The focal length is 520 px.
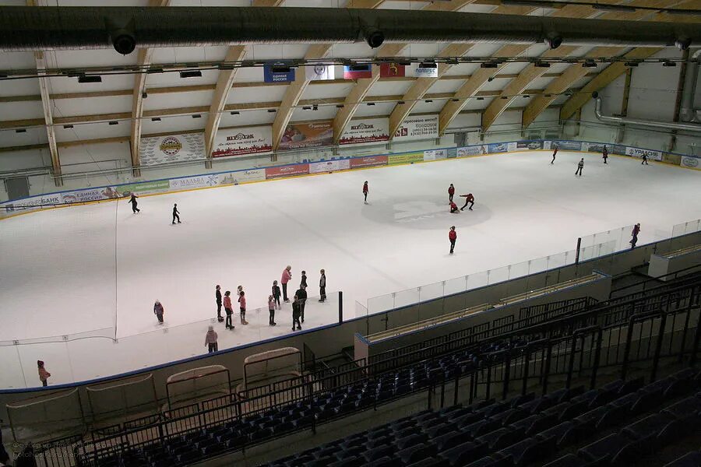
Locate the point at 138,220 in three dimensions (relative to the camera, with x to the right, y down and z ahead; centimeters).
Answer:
(-977, -59, 2408)

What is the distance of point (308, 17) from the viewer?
1328cm

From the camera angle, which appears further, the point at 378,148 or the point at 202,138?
the point at 378,148

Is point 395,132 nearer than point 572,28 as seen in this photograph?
No

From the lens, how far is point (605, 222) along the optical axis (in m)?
22.5

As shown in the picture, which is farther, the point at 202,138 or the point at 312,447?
the point at 202,138

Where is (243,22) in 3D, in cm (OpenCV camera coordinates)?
(-255, -504, 1246)

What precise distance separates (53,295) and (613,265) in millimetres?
18769

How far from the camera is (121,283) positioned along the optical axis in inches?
683

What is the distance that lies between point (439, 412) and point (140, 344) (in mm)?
7773

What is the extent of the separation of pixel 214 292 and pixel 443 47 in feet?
67.5

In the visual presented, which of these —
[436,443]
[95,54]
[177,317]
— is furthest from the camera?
[95,54]

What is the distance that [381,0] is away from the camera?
20562 millimetres

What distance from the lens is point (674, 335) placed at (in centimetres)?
895

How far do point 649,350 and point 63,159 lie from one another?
96.4 ft

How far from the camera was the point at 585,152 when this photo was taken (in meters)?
39.1

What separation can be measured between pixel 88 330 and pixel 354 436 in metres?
9.80

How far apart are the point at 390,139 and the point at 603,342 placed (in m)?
29.7

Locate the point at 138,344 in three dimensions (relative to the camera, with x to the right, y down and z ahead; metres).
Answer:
(-5.09, 2.66, 12.54)

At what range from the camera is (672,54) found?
37.7 m

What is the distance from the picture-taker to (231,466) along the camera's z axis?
26.1ft

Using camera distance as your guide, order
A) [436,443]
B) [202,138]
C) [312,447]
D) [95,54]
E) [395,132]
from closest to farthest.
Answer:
1. [436,443]
2. [312,447]
3. [95,54]
4. [202,138]
5. [395,132]

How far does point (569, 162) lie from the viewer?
36188 mm
